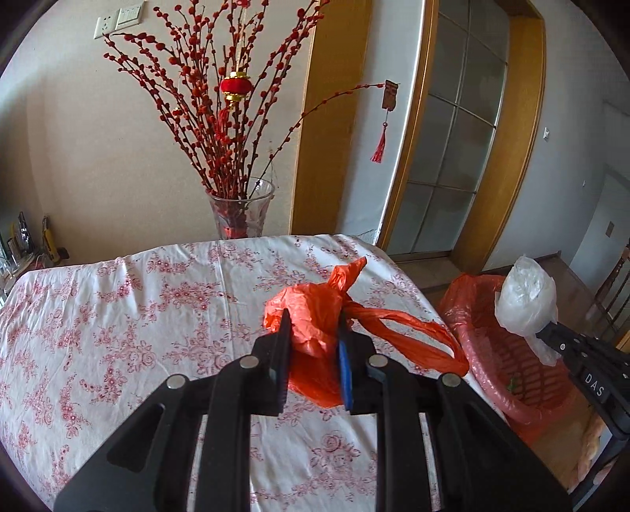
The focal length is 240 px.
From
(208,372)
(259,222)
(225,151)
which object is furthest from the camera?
(259,222)

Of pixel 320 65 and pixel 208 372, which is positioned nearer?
pixel 208 372

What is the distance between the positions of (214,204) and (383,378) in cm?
41.8

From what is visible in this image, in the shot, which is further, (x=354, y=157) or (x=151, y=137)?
(x=354, y=157)

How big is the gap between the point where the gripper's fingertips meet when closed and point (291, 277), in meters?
0.175

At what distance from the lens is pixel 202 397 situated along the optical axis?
63 millimetres

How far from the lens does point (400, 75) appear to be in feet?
1.890

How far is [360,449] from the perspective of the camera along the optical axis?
146 millimetres

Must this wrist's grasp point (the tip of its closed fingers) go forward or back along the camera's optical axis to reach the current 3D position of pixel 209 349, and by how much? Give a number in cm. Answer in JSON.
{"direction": "forward", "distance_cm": 7.4}

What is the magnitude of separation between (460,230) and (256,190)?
1.625 meters

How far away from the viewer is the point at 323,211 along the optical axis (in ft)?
2.646

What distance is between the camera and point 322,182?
2.428 feet

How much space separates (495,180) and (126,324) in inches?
70.49

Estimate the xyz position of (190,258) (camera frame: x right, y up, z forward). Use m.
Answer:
(-0.159, -0.002, 0.286)

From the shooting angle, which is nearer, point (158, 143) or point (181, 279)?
point (181, 279)

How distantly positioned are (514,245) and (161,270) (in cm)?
216.4

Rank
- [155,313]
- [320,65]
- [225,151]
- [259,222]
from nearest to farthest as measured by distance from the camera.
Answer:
[155,313], [225,151], [259,222], [320,65]

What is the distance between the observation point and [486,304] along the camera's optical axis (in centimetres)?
35.2

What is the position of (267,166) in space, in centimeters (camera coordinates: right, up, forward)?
(-13.5, 27.1, 68.0)

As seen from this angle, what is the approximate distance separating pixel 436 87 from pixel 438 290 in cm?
118.8

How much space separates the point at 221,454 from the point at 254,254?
287mm

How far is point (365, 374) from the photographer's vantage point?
0.241 ft

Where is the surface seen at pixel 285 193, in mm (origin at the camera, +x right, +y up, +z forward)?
(-87, 203, 749)

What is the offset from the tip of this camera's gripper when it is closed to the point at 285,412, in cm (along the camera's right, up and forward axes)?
(-2.3, -9.3, 3.9)

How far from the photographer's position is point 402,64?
1.814 ft

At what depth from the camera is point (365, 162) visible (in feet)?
2.467

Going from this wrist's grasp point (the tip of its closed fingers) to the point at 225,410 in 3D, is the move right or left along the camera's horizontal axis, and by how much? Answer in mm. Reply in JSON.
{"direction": "left", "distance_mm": 23}
